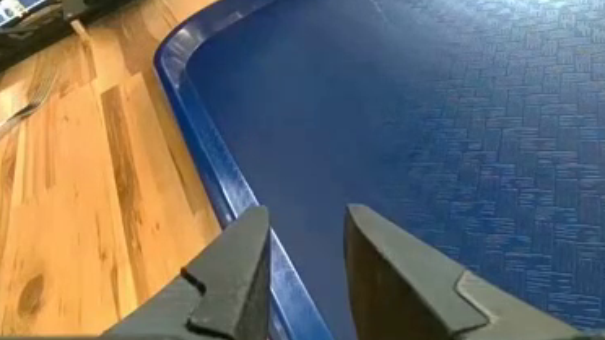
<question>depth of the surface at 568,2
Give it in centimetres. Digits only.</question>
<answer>33.5</answer>
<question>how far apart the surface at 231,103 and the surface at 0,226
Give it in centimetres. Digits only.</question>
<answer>19.8</answer>
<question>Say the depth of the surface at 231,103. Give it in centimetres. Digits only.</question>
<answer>38.7</answer>
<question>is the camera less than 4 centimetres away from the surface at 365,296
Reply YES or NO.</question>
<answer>NO</answer>
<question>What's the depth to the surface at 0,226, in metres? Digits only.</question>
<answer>0.382</answer>
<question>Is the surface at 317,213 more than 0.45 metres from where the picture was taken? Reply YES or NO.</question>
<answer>NO</answer>
